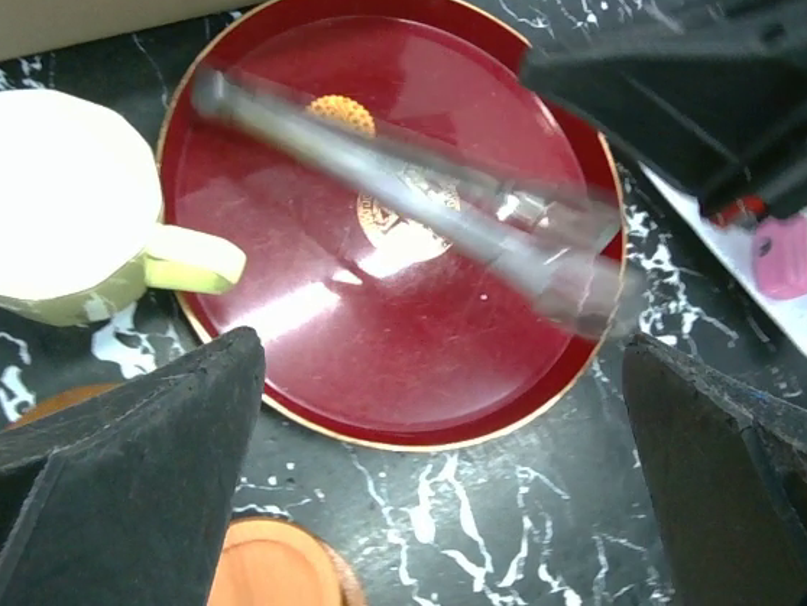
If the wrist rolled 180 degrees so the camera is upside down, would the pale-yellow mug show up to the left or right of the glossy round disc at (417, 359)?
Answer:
right
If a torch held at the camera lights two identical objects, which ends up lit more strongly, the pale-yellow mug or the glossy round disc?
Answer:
the pale-yellow mug
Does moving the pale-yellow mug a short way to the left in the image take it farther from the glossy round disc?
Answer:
yes
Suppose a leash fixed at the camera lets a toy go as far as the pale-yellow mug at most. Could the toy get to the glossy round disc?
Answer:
no
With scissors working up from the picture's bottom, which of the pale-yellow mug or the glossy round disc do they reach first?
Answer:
the glossy round disc
